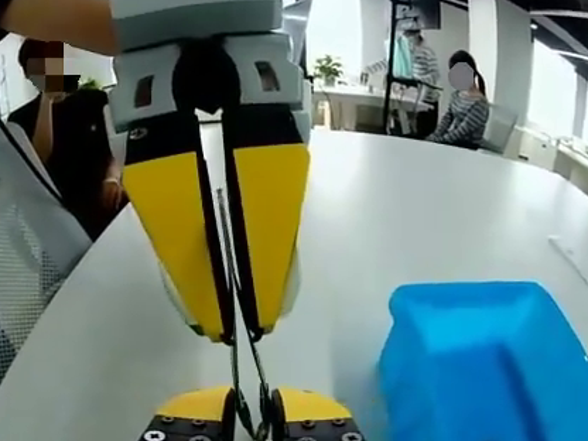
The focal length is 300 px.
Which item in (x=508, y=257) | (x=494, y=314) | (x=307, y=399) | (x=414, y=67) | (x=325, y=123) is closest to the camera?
(x=307, y=399)

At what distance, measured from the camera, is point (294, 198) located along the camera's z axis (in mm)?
74

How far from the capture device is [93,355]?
142 millimetres

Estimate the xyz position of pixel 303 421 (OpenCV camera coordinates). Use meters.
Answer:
(0.005, 0.060, 0.075)

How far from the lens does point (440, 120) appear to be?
80.16 inches

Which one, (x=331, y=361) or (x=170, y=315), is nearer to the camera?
(x=331, y=361)

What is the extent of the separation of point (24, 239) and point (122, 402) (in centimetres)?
18.0

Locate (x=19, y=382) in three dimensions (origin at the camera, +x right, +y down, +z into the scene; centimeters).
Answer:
(-17.3, 9.9, 10.6)

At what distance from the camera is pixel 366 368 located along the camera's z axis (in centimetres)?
15.5

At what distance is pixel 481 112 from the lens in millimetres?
1653

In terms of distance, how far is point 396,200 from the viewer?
36.7 cm

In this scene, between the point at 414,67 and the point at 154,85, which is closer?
the point at 154,85

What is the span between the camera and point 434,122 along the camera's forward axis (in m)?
2.105

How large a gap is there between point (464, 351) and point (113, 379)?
0.219 metres

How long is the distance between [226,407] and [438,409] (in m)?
0.078

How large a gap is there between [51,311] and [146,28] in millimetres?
208

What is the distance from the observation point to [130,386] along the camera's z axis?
12.9cm

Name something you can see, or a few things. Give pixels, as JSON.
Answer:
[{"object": "tweezers", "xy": [260, 433]}]
